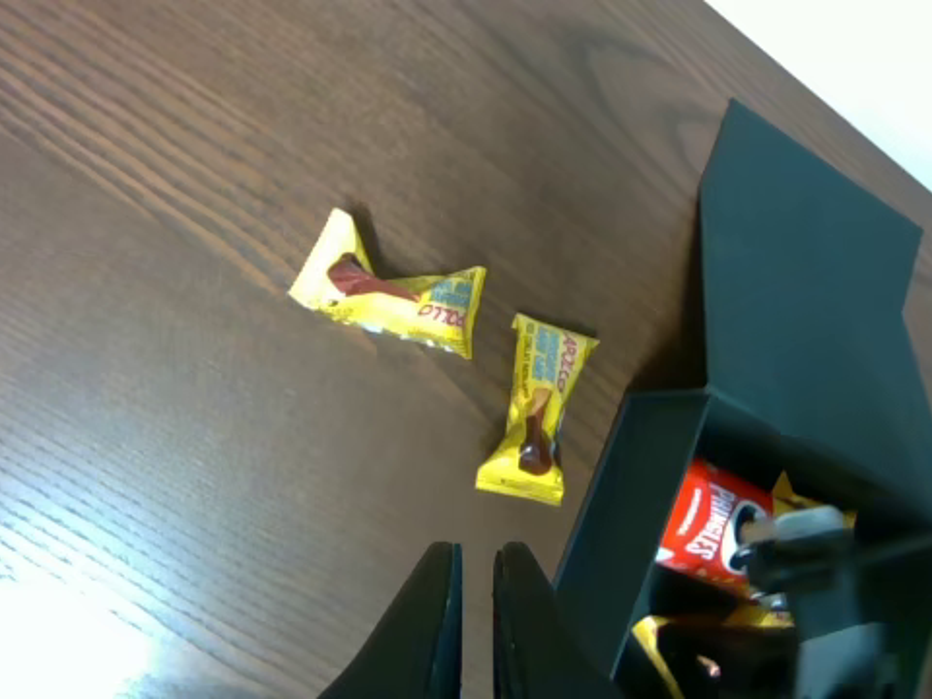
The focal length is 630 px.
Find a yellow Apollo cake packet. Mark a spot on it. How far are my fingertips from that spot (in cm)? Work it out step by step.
Where the fingertips would meet: at (467, 573), depth ~ 9.5 cm
Yellow Apollo cake packet: at (420, 309), depth ~ 33.7 cm
Forward = object depth - fingertip depth = 33.7 - 9.5 = 24.2 cm
Right of the fingertips ~ -2.8 cm
Down from the fingertips ~ -5.6 cm
Distance = sqrt(forward**2 + right**2 + down**2) = sqrt(24.2**2 + (-2.8)**2 + (-5.6)**2) = 25.0 cm
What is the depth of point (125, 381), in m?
0.322
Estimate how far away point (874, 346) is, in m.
0.436
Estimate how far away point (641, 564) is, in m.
0.317
